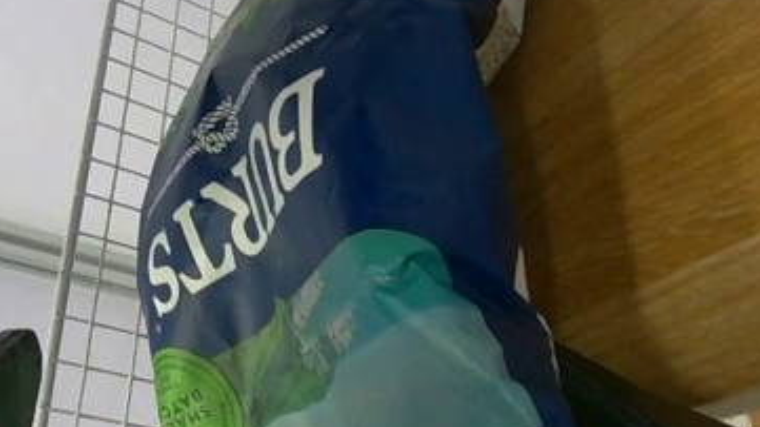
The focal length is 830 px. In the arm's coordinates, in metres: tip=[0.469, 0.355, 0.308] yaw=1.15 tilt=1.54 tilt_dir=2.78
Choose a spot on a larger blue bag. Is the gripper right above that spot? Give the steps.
Larger blue bag: at (358, 390)
Where the gripper would land: (265, 353)
Offset right in the image ~ 0.029 m
Offset up in the image ~ -0.020 m
Image right, in the arm's axes = (cos(yaw), sin(yaw)) = (cos(1.15), sin(1.15)) = (0.408, 0.913)
Image up, in the arm's axes = (-sin(yaw), cos(yaw)) = (-0.913, 0.408)
Move = offset right * image right + offset up * image up = 0.029 * (0.408, 0.913) + (-0.020) * (-0.913, 0.408) = (0.030, 0.018) m
Goal = tip + move = (0.469, 0.355) + (0.030, 0.018) = (0.499, 0.373) m
Distance to move = sqrt(0.030**2 + 0.018**2) = 0.035 m
Lined up (within 0.02 m)? 0.035 >= 0.02, so no
